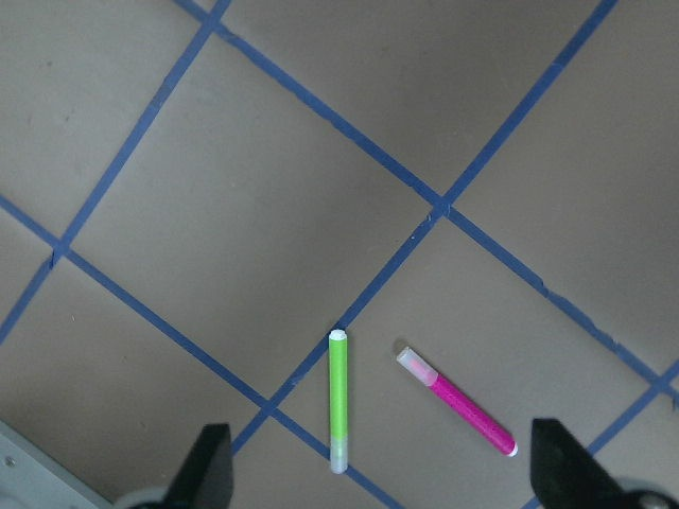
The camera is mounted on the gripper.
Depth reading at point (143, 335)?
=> 17.8 inches
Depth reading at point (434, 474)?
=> 17.8 inches
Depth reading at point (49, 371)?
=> 18.5 inches
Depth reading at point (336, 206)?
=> 16.3 inches
